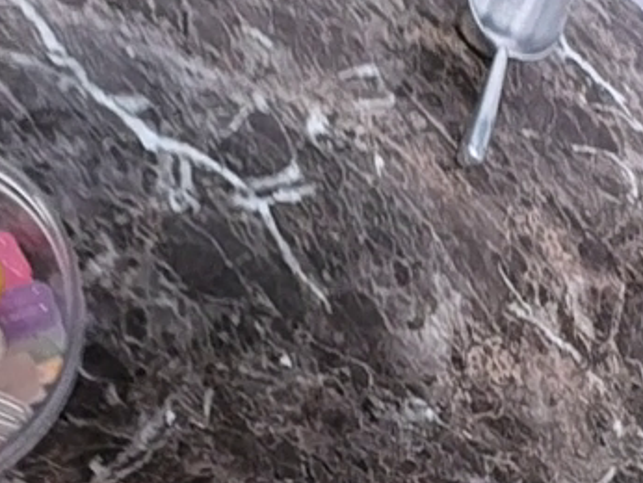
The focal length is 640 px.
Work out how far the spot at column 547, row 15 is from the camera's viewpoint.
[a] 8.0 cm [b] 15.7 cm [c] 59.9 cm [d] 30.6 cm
[d] 30.6 cm
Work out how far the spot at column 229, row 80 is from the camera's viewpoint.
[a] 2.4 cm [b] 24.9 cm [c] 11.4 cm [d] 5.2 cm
[b] 24.9 cm
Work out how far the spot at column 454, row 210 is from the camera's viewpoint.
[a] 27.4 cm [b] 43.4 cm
[a] 27.4 cm
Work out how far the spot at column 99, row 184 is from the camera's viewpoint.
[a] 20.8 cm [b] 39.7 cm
[a] 20.8 cm
